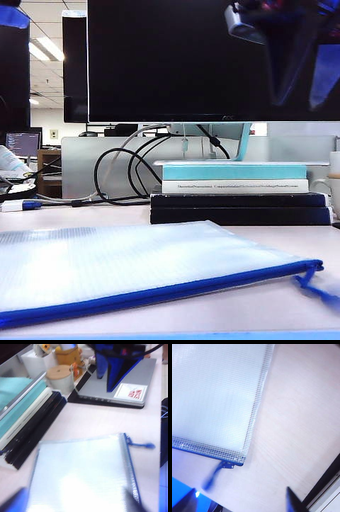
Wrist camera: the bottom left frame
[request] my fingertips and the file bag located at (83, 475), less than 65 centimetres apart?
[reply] Yes.
